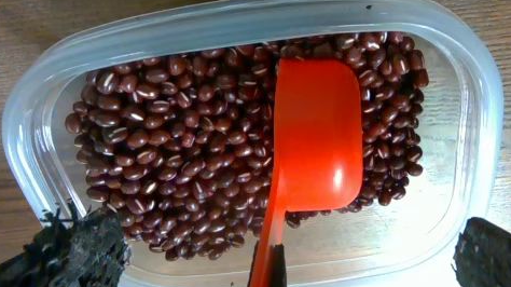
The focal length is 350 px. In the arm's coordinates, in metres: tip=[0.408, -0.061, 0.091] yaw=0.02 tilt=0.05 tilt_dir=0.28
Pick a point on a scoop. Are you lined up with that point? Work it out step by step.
Scoop: at (318, 148)
Going straight down, the gripper lands at: (291, 182)
Gap right in the image: about 0.008 m
Gap up in the image: about 0.011 m
Image right, in the arm's axes = (cos(yaw), sin(yaw)) = (cos(0.02), sin(0.02)) = (1.000, 0.020)
Image up, in the arm's axes = (-sin(yaw), cos(yaw)) = (-0.020, 1.000)
Move = gap right * image right + gap up * image up = 0.008 * (1.000, 0.020) + 0.011 * (-0.020, 1.000) = (0.008, 0.011) m
Goal = tip + move = (0.408, -0.061) + (0.008, 0.011) = (0.416, -0.050) m
Distance to move = sqrt(0.008^2 + 0.011^2) = 0.014 m
Lined up (within 0.02 m)? 0.014 < 0.02, so yes
